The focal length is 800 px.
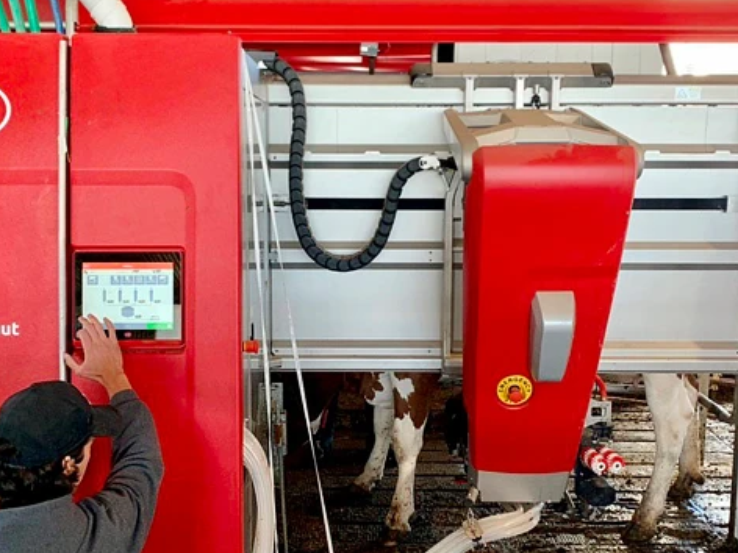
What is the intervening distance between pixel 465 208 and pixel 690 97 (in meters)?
0.95

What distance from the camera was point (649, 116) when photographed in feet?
8.51

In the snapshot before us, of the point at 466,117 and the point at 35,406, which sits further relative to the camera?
the point at 466,117

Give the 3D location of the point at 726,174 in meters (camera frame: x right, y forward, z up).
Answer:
(1.15, 2.61, 0.33)

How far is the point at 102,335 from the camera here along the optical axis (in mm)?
1669

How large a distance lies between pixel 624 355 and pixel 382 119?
109cm

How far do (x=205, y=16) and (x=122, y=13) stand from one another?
31 centimetres

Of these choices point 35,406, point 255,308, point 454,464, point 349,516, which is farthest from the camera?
point 454,464

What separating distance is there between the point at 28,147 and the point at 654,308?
1944mm

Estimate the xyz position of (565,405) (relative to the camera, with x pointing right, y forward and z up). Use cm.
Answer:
(52, 211, -34)

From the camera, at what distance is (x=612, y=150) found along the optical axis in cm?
195

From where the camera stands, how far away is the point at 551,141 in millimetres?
1996

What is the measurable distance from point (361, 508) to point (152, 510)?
2103 mm

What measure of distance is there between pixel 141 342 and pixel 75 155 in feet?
1.39

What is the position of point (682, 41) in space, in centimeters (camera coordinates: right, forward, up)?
(96, 249, 72)

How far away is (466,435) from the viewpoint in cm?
248

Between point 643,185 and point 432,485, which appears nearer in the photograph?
point 643,185

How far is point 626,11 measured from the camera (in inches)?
98.1

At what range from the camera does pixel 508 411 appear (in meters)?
2.12

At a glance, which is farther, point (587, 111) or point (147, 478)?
point (587, 111)

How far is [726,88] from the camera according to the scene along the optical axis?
8.37 feet

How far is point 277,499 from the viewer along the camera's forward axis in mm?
3395

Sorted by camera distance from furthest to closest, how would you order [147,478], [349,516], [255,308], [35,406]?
[349,516] > [255,308] > [147,478] > [35,406]
